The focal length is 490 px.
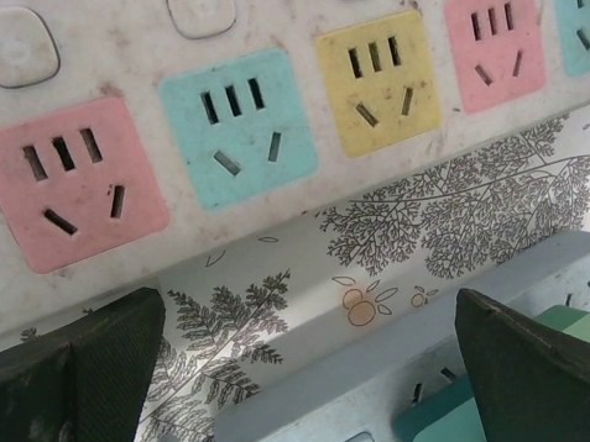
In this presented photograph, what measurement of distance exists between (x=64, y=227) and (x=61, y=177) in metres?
0.012

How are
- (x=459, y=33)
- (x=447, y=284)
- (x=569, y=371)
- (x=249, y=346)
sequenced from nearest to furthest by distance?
(x=569, y=371) → (x=459, y=33) → (x=249, y=346) → (x=447, y=284)

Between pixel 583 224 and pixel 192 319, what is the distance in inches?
6.88

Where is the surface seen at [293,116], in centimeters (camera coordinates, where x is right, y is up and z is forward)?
(0.0, 2.7, 12.8)

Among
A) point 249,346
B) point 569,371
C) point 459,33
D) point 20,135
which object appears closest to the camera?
point 569,371

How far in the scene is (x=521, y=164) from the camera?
196mm

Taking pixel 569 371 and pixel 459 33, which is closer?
pixel 569 371

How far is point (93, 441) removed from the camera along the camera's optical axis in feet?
0.336

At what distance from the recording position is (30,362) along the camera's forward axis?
8.5 centimetres

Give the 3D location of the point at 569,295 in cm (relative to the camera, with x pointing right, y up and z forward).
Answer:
(10.3, -2.8, 17.9)

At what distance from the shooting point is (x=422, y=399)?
6.36 inches

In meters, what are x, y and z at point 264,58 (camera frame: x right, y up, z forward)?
(-0.008, 0.041, 0.123)

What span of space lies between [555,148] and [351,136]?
11.5 centimetres

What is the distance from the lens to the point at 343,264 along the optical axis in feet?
0.573

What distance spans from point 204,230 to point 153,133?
0.027 m

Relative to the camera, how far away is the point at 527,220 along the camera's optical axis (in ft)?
0.663

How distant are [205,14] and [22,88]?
0.146ft

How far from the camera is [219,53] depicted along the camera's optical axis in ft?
0.392

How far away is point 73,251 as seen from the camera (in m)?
0.115

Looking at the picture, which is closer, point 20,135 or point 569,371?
point 569,371

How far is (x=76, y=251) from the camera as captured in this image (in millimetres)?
115

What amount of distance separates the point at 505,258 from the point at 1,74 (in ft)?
0.608

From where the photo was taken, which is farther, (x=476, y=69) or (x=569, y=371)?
(x=476, y=69)
